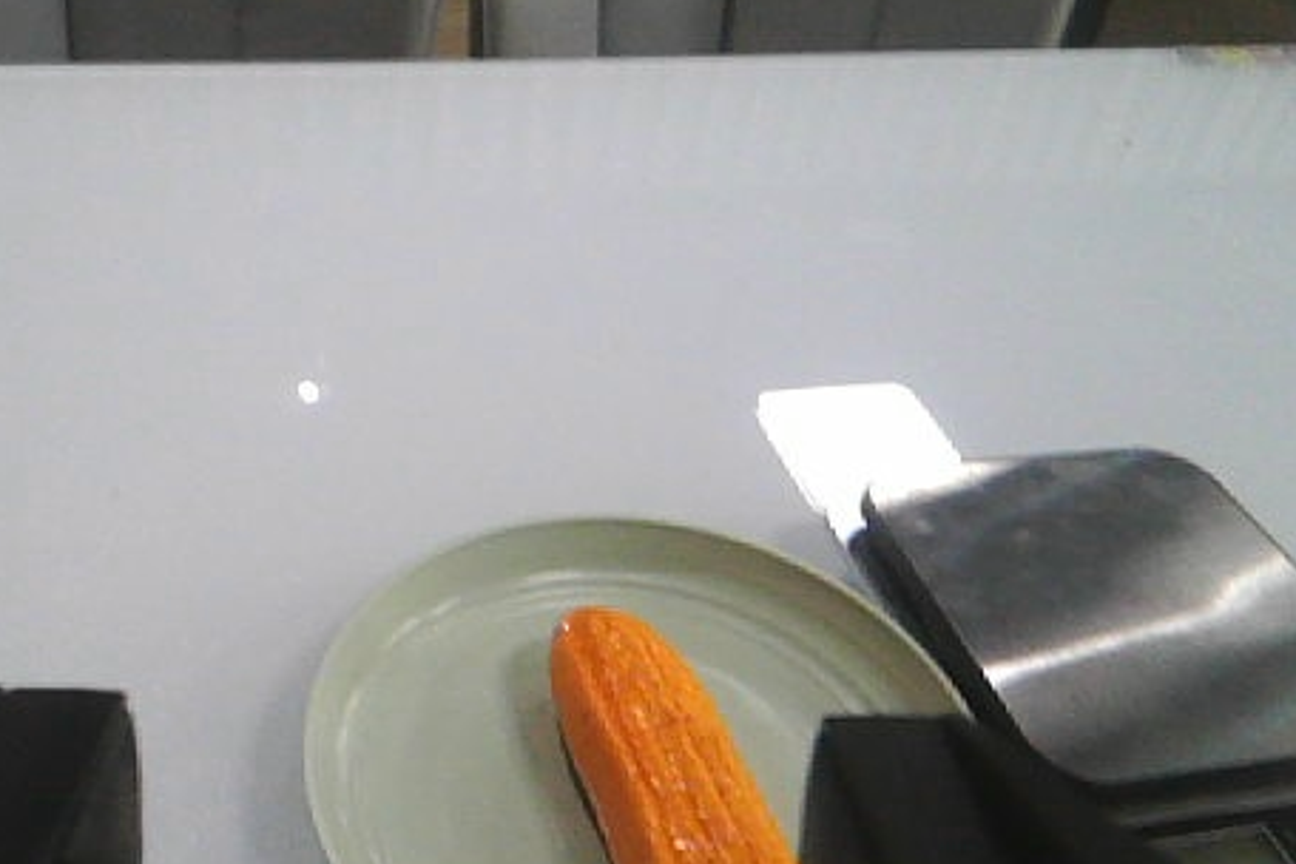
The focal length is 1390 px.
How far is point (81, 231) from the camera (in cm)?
63.9
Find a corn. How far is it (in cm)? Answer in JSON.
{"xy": [680, 808], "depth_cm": 36.4}
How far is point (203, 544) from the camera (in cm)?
48.5
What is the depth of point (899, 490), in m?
0.481
